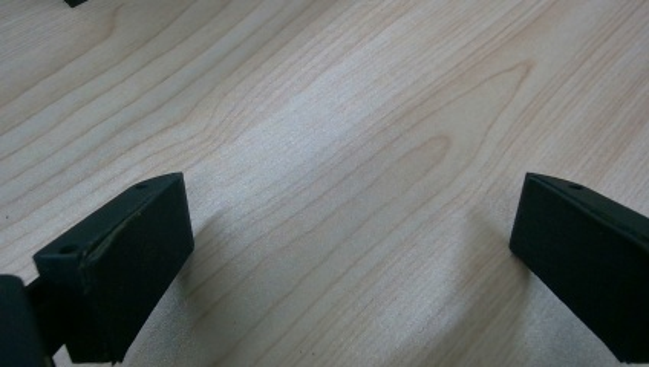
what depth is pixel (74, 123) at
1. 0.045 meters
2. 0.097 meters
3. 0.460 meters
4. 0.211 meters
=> 2. 0.097 meters
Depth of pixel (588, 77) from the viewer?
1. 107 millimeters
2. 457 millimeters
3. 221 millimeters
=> 1. 107 millimeters
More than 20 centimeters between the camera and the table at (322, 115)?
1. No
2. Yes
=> 1. No
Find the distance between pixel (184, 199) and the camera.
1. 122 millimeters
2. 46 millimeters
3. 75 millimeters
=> 3. 75 millimeters
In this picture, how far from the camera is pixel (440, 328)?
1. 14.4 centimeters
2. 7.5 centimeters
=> 2. 7.5 centimeters
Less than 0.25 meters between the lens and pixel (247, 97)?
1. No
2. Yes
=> 2. Yes
